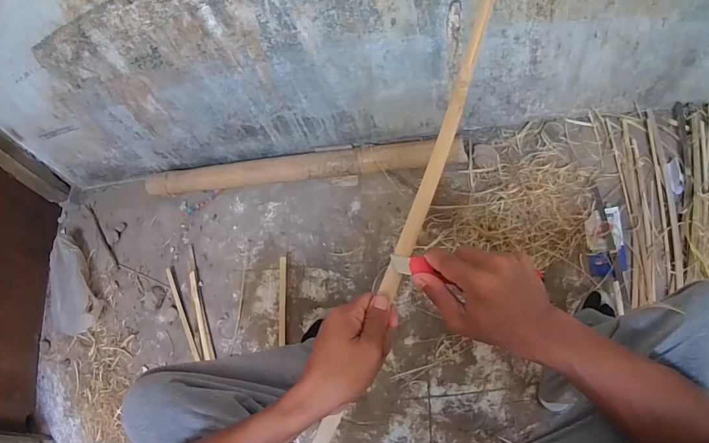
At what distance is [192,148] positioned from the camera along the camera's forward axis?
37.90 inches

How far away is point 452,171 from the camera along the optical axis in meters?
0.901

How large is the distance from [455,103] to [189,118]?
2.196 ft

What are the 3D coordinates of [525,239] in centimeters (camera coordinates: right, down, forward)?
(35.6, 4.3, 78.8)

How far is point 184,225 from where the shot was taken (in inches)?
39.40

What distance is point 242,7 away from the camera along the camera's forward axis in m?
0.588

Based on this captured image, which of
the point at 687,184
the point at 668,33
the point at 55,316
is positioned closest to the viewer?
the point at 668,33

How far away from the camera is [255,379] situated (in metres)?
0.549

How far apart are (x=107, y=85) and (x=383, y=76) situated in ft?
1.961

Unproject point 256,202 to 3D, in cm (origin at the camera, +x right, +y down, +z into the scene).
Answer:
(-24.3, -4.5, 98.0)

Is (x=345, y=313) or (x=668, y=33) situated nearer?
(x=345, y=313)

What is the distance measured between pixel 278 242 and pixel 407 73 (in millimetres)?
479

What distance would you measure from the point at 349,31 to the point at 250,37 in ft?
0.592

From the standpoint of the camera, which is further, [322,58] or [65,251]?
[65,251]

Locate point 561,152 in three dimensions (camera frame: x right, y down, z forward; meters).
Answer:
(0.489, -0.152, 0.849)

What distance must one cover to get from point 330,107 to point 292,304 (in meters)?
0.439

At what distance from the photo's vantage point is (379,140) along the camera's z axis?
0.956 meters

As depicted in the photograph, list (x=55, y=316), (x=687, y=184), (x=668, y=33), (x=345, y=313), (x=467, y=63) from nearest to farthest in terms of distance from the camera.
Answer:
(x=345, y=313) → (x=467, y=63) → (x=668, y=33) → (x=687, y=184) → (x=55, y=316)

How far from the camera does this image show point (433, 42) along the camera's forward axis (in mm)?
674

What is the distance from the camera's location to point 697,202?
694 mm

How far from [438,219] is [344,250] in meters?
0.217

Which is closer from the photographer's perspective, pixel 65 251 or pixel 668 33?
pixel 668 33

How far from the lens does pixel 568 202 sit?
79.9cm
